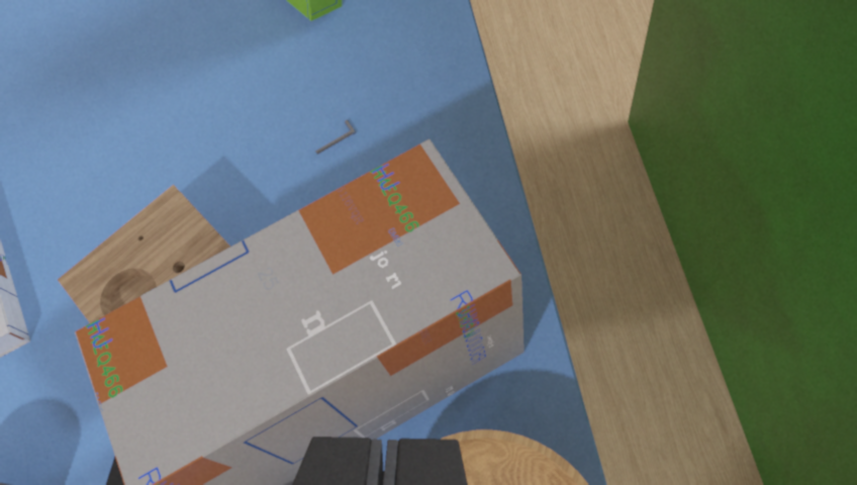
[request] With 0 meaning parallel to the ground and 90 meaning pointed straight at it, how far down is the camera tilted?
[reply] About 64 degrees
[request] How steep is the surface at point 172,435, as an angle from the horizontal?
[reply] About 0 degrees
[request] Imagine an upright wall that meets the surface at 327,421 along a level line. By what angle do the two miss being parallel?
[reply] About 0 degrees
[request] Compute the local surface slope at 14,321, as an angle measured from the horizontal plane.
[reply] About 90 degrees
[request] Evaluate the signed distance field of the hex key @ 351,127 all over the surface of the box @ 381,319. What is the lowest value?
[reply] About 12.9 cm
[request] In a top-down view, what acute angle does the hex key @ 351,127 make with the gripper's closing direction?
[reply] About 32 degrees
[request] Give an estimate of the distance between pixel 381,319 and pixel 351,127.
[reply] About 26.4 cm
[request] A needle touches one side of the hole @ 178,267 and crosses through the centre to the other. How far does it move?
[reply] About 0.9 cm
